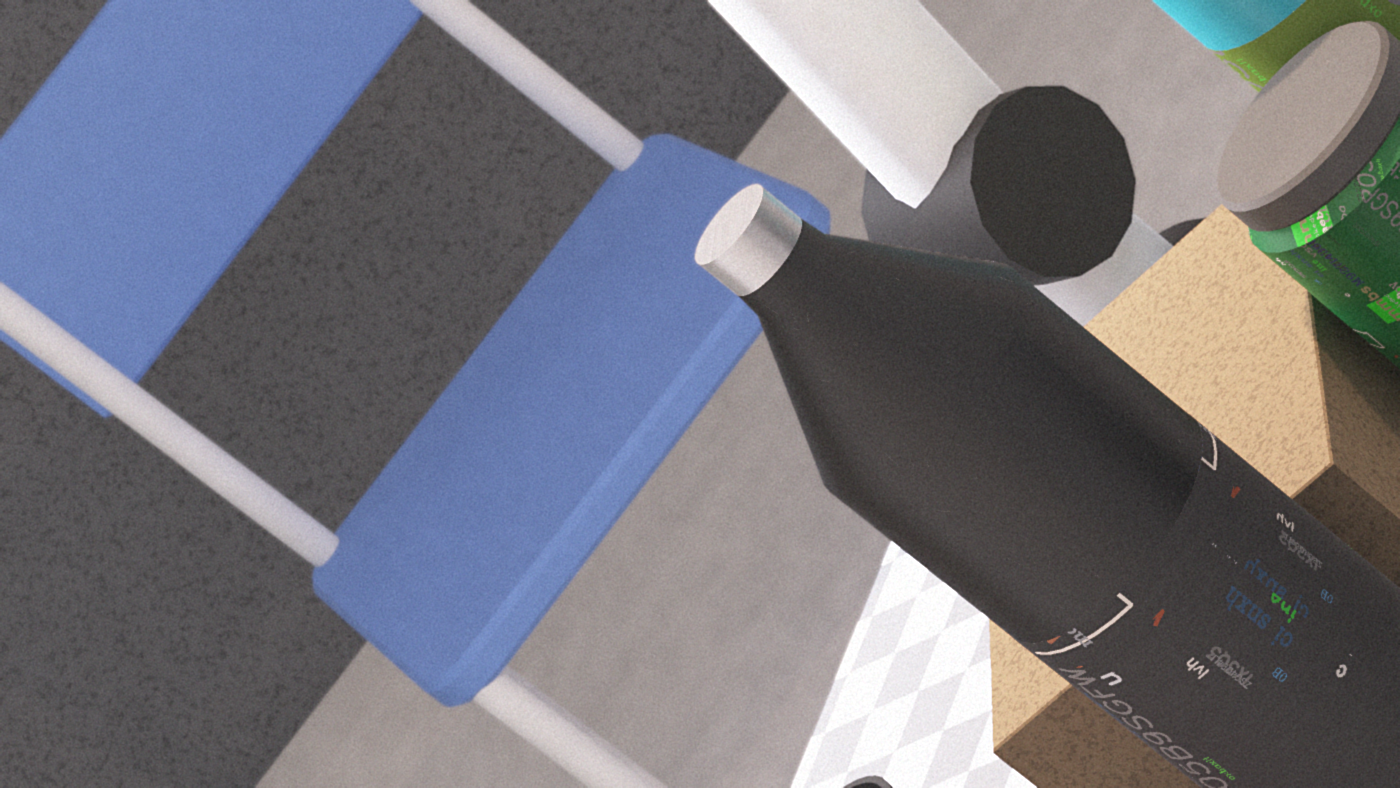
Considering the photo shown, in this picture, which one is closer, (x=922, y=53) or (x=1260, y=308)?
(x=1260, y=308)

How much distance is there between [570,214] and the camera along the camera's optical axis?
5271 millimetres

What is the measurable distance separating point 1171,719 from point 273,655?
3.684m

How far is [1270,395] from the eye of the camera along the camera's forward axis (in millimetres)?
1750

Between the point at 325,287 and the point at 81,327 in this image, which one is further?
the point at 325,287

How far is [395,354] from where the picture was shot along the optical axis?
5.241m

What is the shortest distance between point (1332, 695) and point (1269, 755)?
1.07 inches

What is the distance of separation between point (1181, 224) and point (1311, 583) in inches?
17.45

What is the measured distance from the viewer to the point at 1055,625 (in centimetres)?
160.3

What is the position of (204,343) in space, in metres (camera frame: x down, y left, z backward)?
(-0.049, 0.486, -5.182)

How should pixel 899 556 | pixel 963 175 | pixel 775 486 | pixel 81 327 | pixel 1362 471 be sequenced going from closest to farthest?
pixel 1362 471, pixel 963 175, pixel 899 556, pixel 81 327, pixel 775 486

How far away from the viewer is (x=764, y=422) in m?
4.805

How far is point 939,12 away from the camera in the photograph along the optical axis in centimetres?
511.6

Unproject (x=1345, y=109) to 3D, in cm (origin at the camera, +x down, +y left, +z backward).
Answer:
(-9.2, -20.8, -170.7)

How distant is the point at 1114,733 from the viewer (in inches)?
68.61

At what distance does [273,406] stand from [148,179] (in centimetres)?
129.7

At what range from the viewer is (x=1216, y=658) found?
1604 millimetres
